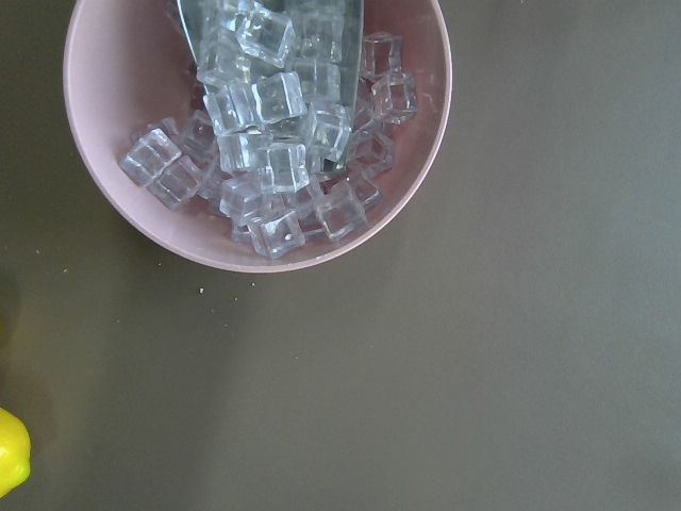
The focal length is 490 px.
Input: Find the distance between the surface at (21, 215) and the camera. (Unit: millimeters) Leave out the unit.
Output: 351
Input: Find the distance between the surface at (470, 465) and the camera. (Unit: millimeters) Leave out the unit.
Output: 362
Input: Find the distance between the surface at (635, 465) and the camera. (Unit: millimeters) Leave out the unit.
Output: 361
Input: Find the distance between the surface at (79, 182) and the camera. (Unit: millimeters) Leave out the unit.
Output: 350
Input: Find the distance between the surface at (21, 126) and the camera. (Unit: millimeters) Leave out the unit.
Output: 348
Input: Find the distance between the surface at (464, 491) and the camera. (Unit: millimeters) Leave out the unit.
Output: 363
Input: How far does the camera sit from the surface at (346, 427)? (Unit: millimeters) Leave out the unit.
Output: 361
